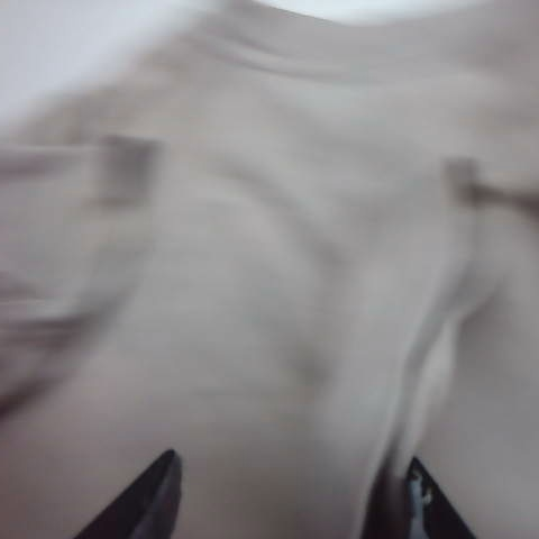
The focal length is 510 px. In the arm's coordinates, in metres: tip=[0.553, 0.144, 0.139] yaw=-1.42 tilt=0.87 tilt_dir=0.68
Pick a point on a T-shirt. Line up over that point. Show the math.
T-shirt: at (332, 282)
Spot straight below the gripper: (454, 421)
Offset right in the image ~ -0.047 m
Offset up in the image ~ 0.049 m
Image right, in the arm's axes = (cos(yaw), sin(yaw)) = (cos(-1.42), sin(-1.42)) = (0.150, -0.989)
Image up, in the arm's axes = (-sin(yaw), cos(yaw)) = (0.989, 0.150)
Move = offset right * image right + offset up * image up = -0.047 * (0.150, -0.989) + 0.049 * (0.989, 0.150) = (0.041, 0.054) m
Goal = tip + move = (0.553, 0.144) + (0.041, 0.054) = (0.594, 0.198) m
Distance to move = sqrt(0.041**2 + 0.054**2) = 0.068 m
Lined up already (within 0.02 m)? 0.068 >= 0.02, so no
